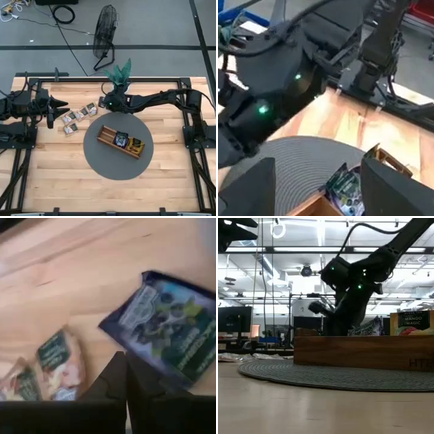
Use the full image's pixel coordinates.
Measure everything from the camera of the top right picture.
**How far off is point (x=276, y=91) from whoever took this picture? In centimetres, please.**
About 30.0 cm

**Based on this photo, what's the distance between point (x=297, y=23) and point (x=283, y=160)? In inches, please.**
About 10.0 in

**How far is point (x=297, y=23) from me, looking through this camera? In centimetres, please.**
About 34.3 cm

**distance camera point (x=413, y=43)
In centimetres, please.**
About 416.5 cm

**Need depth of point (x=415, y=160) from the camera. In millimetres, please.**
About 652 mm

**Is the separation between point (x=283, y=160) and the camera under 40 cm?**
No

